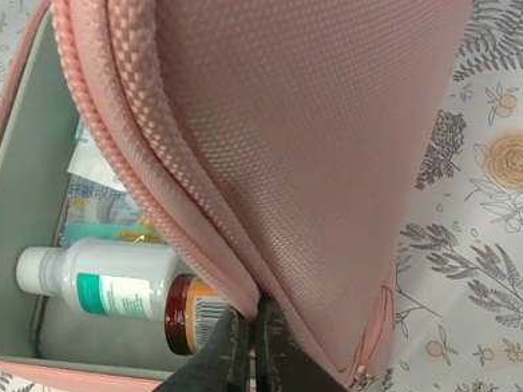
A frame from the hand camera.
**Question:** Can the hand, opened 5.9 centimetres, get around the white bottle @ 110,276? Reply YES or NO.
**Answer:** YES

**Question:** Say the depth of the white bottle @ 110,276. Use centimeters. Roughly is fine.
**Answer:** roughly 32 centimetres

